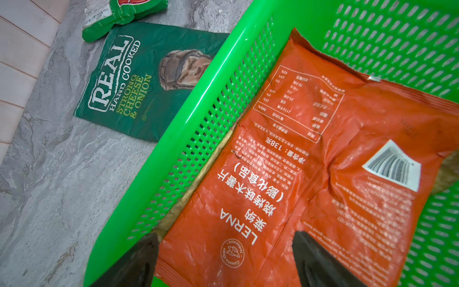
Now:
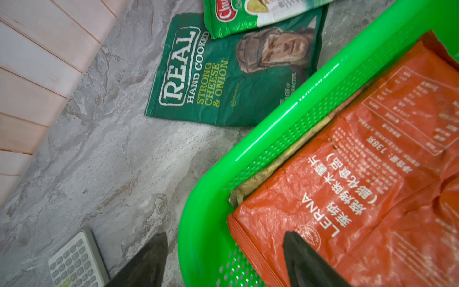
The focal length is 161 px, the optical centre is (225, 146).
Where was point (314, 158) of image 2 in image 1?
[223, 172]
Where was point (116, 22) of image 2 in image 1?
[35, 85]
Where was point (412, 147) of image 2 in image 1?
[298, 139]
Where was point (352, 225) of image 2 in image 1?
[267, 228]
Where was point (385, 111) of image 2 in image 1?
[271, 111]
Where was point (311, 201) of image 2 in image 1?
[229, 215]
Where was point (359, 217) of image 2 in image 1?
[272, 217]
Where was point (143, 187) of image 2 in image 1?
[84, 247]
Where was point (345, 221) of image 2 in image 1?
[261, 225]
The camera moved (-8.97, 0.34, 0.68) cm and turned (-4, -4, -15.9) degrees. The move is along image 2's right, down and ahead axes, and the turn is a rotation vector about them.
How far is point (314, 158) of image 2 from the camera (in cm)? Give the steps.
Match in image 1: (223, 172)
Lens distortion: small
With the camera's turn undone = (223, 172) rotated by (4, 4, 15.9) degrees = (229, 161)
Disparity in x = 229 - 314 = -85 px
Pixels from centre = 229 - 225 = 4 px
Depth = (focal length · move right - pixels from centre · move ahead) / disparity = (161 · (-8.97) - 4 · 0.68) / (-85) = (-1444.17 - 2.72) / (-85) = -1446.89 / (-85) = 17.0 cm
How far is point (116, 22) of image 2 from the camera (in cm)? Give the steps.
Match in image 1: (35, 85)
Lens distortion: small, but non-square pixels can throw off triangulation
Estimated depth ≈ 33.3 cm
